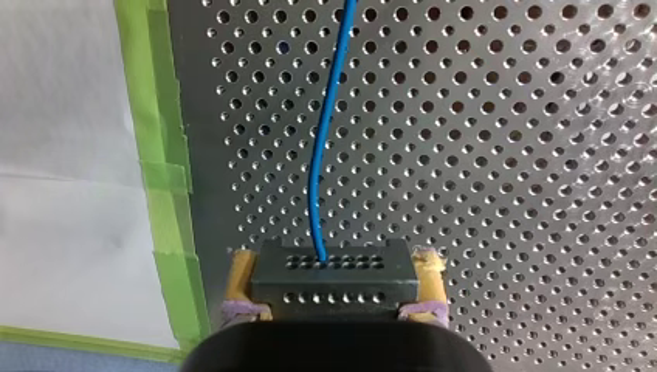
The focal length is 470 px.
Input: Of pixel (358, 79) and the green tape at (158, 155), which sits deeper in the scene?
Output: Probably the green tape at (158, 155).
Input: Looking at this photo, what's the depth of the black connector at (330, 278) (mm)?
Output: It's about 111 millimetres away.
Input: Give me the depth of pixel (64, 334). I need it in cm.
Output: Close to 51.5 centimetres.
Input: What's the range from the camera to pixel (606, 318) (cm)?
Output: 38.4 centimetres from the camera.
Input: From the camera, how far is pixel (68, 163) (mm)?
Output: I'd estimate 402 millimetres.
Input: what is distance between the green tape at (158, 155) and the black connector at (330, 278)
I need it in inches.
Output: About 12.1 inches, straight-line.
